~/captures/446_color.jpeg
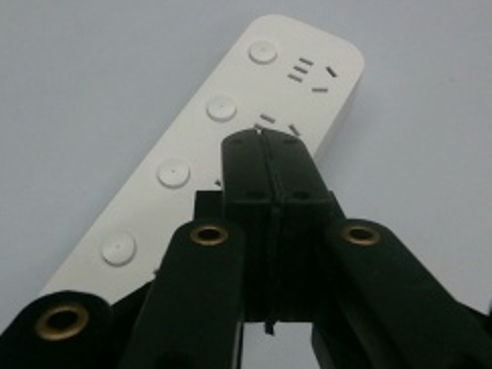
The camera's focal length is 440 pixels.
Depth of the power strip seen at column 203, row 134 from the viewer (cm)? Approximately 21.1 cm.
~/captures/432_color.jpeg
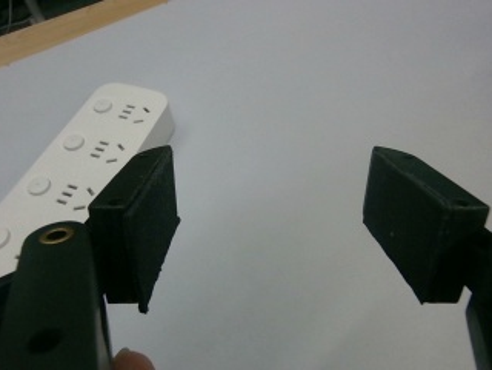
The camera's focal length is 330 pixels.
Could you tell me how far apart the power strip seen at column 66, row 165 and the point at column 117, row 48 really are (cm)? Straight line: 19.5 cm.
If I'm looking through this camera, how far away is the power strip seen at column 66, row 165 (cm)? Somewhere near 24.1 cm.
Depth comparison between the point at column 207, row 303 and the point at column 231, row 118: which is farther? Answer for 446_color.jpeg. The point at column 231, row 118, by depth.
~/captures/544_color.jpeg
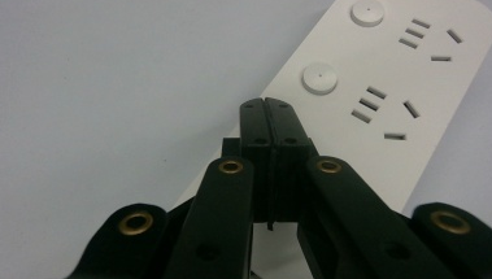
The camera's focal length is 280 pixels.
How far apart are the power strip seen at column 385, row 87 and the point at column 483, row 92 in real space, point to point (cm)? Looks like 7.0 cm.
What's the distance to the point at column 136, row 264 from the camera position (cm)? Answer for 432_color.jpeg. 7.7 cm or so.
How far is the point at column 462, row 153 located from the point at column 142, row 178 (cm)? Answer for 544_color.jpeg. That's roughly 15.6 cm.
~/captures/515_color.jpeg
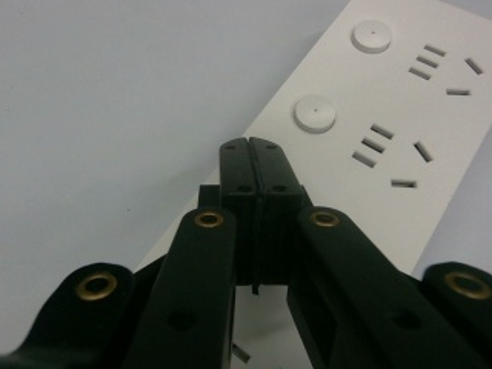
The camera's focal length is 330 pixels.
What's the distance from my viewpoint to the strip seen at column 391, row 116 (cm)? 11.9 cm, roughly.
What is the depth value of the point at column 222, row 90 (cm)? Somewhere near 16.3 cm.
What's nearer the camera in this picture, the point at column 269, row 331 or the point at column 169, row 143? The point at column 269, row 331 sits closer.
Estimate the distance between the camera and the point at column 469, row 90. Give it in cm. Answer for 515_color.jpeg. 12.1 cm or so.
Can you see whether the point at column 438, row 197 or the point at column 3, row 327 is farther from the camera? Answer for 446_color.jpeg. It's the point at column 438, row 197.
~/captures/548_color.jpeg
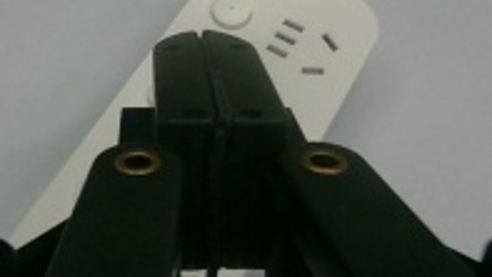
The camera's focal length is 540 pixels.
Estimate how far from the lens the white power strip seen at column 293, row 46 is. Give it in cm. 19.7 cm.
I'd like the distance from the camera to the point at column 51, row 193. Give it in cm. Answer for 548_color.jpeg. It's 17.0 cm away.
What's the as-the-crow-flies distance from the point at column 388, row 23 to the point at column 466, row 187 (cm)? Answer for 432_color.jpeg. Around 24.8 cm.
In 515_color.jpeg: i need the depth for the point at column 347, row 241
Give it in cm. Roughly 7.1 cm.
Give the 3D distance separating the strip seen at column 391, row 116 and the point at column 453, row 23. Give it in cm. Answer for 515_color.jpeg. That's roughly 5.0 cm.
